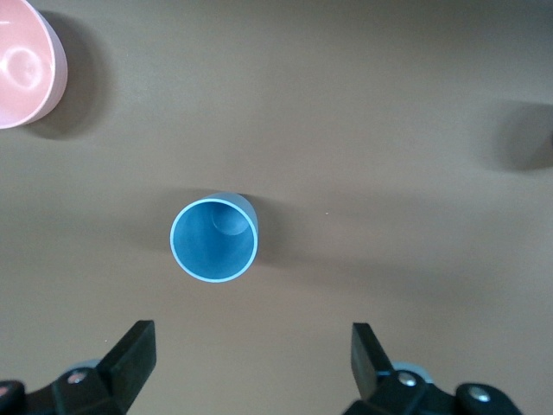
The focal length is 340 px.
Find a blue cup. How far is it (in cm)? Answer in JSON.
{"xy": [213, 233], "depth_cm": 39.5}
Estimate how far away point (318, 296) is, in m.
0.426
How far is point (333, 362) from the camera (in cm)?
44.6
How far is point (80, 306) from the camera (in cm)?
43.3
